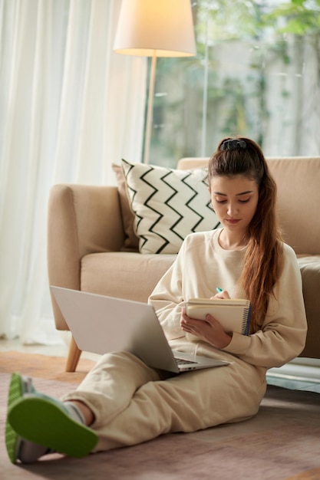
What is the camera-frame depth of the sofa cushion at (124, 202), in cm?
302.1
